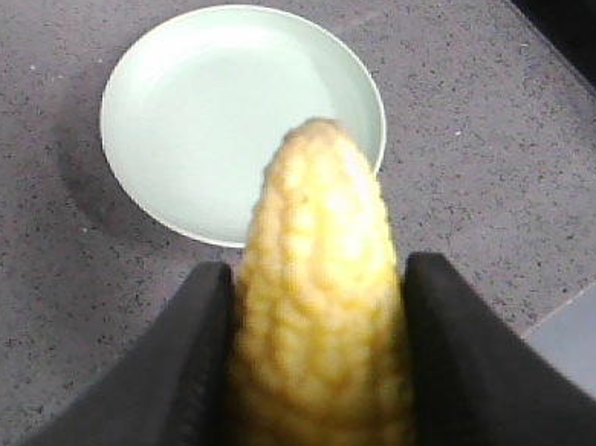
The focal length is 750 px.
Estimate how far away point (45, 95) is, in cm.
53.5
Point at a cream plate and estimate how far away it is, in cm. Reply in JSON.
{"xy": [204, 96], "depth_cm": 54.6}
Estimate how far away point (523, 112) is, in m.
0.59
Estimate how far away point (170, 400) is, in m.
0.08
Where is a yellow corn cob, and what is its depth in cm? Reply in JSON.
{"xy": [320, 396], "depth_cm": 10.3}
